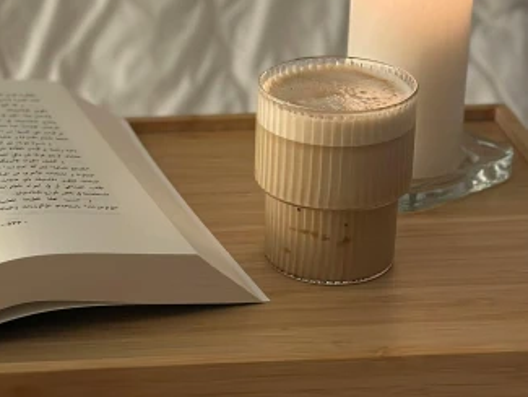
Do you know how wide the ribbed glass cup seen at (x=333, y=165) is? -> 7.4 centimetres.
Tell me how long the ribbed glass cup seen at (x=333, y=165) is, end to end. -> 10.6 centimetres.
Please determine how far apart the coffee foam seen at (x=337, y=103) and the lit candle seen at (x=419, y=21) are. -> 11.9 centimetres.
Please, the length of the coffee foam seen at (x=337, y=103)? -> 7.4 centimetres.
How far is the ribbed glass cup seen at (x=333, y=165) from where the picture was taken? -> 111.2 centimetres.
